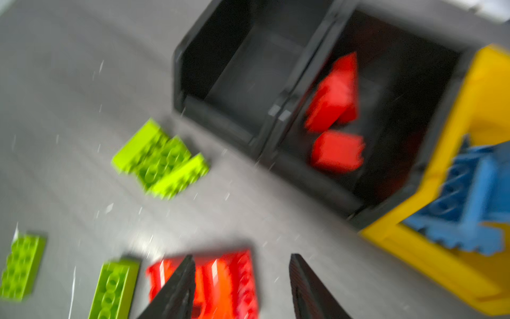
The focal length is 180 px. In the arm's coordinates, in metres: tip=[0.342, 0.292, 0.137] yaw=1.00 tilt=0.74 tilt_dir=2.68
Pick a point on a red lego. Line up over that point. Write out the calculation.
Red lego: pixel (337, 148)
Going straight down, the gripper lands at: (257, 236)
Error right in the picture ~ 0.082 m
Error up in the picture ~ 0.083 m
Picture right, in the arm's axes = (cos(yaw), sin(yaw)) = (cos(1.00), sin(1.00)) = (0.540, 0.841)
Picture up, in the arm's axes = (-sin(yaw), cos(yaw)) = (-0.841, 0.540)
Move = error right * picture right + error up * picture up = 0.082 * (0.540, 0.841) + 0.083 * (-0.841, 0.540) = (-0.026, 0.114) m
New position = tip + move = (0.342, 0.292) + (-0.026, 0.114) = (0.316, 0.406) m
Length of the move = sqrt((-0.026)**2 + 0.114**2) = 0.117 m
Lined up already (within 0.02 m)? 0.117 >= 0.02, so no
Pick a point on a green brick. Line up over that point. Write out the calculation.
Green brick: pixel (185, 175)
Going straight down, the gripper lands at: (257, 236)
Error right in the picture ~ -0.080 m
Error up in the picture ~ 0.062 m
Picture right, in the arm's axes = (cos(yaw), sin(yaw)) = (cos(1.00), sin(1.00)) = (0.540, 0.841)
Picture up, in the arm's axes = (-sin(yaw), cos(yaw)) = (-0.841, 0.540)
Move = error right * picture right + error up * picture up = -0.080 * (0.540, 0.841) + 0.062 * (-0.841, 0.540) = (-0.095, -0.034) m
New position = tip + move = (0.342, 0.292) + (-0.095, -0.034) = (0.247, 0.258) m
Length of the move = sqrt((-0.095)**2 + (-0.034)**2) = 0.101 m
Lined up already (within 0.02 m)? 0.101 >= 0.02, so no
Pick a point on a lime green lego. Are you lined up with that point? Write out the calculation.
Lime green lego: pixel (119, 273)
Going straight down, the gripper lands at: (257, 236)
Error right in the picture ~ -0.152 m
Error up in the picture ~ -0.037 m
Picture right, in the arm's axes = (cos(yaw), sin(yaw)) = (cos(1.00), sin(1.00)) = (0.540, 0.841)
Picture up, in the arm's axes = (-sin(yaw), cos(yaw)) = (-0.841, 0.540)
Move = error right * picture right + error up * picture up = -0.152 * (0.540, 0.841) + (-0.037) * (-0.841, 0.540) = (-0.051, -0.148) m
New position = tip + move = (0.342, 0.292) + (-0.051, -0.148) = (0.291, 0.144) m
Length of the move = sqrt((-0.051)**2 + (-0.148)**2) = 0.157 m
Lined up (within 0.02 m)? 0.157 >= 0.02, so no
